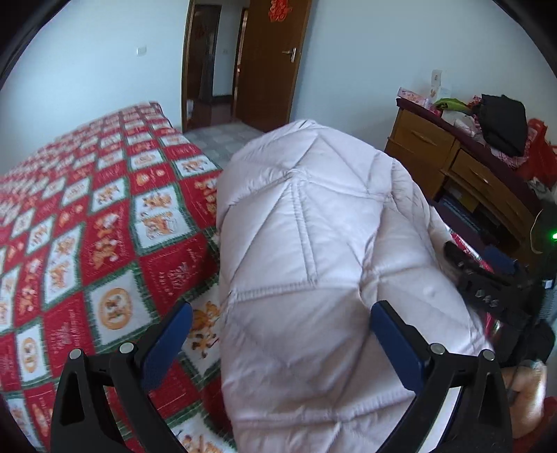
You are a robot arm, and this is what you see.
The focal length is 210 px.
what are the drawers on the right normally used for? they're normally used for storing things like clothes and small household items.
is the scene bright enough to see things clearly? yes, it's well lit and easy to make out.
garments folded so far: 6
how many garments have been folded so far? 6 garments have been folded so far.
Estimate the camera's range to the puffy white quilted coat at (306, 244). 12.5 centimetres
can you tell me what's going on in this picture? a dark two-fingered gripper is reaching toward a pale quilted puffer garment lying on a red patterned cover, with an open wooden door and a wooden dresser in the background.
